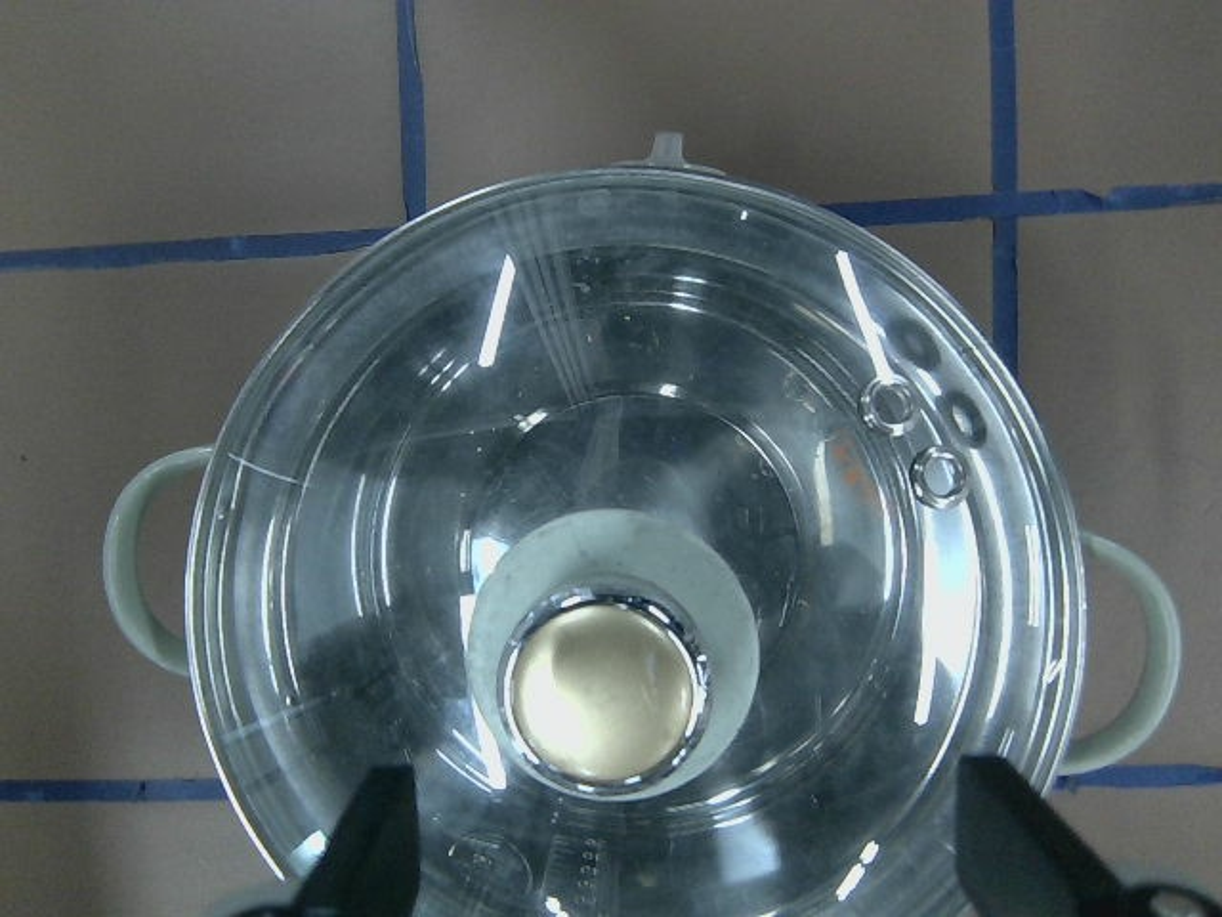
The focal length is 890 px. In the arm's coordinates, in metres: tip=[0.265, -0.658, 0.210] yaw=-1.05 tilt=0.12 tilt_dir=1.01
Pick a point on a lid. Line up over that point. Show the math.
Lid: at (718, 639)
Where the gripper would land: (679, 757)
Gap right in the image: about 0.008 m
Gap up in the image: about 0.021 m
Image right, in the arm's axes = (cos(yaw), sin(yaw)) = (cos(-1.05), sin(-1.05)) = (0.498, -0.867)
Image up, in the arm's axes = (-sin(yaw), cos(yaw)) = (0.867, 0.498)
Move = gap right * image right + gap up * image up = 0.008 * (0.498, -0.867) + 0.021 * (0.867, 0.498) = (0.022, 0.004) m
New position = tip + move = (0.265, -0.658) + (0.022, 0.004) = (0.287, -0.654) m
Length of the move = sqrt(0.022^2 + 0.004^2) = 0.022 m
Lined up before the move (within 0.02 m)? 0.022 >= 0.02, so no
